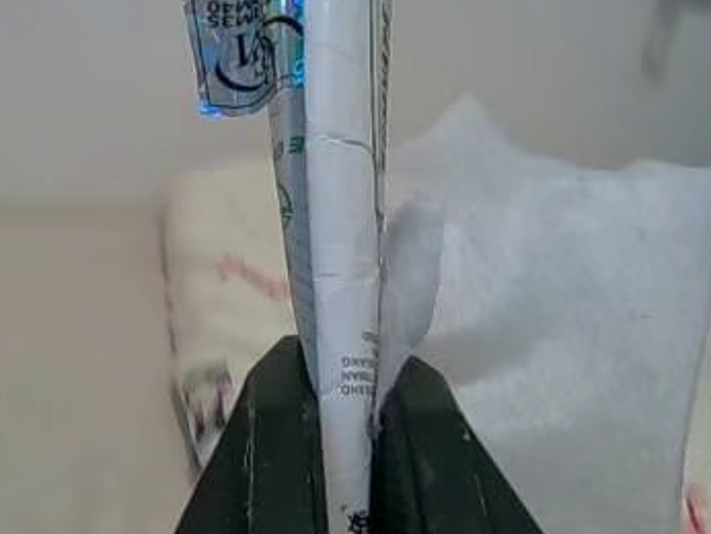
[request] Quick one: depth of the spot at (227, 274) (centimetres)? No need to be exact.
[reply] 70 cm
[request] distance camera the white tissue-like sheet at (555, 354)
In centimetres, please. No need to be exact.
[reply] 13 cm
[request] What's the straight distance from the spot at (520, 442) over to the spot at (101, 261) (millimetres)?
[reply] 732 mm
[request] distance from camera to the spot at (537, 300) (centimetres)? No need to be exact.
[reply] 13 cm
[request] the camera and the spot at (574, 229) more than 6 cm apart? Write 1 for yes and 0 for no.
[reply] 1
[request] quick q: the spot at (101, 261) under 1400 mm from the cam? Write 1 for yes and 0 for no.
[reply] 1
